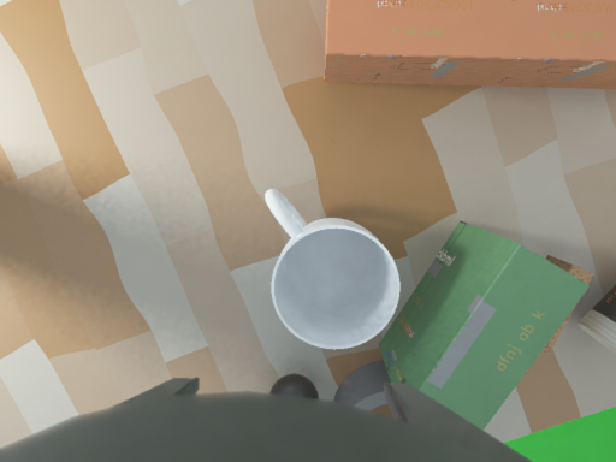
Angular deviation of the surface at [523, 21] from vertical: 90 deg
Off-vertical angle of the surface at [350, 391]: 0 deg
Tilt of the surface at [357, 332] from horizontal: 89 deg
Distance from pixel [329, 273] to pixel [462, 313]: 12 cm
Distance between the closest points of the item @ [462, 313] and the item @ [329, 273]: 3 cm
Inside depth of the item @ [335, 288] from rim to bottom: 6 cm
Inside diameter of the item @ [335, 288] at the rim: 8 cm
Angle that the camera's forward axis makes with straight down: 9 deg
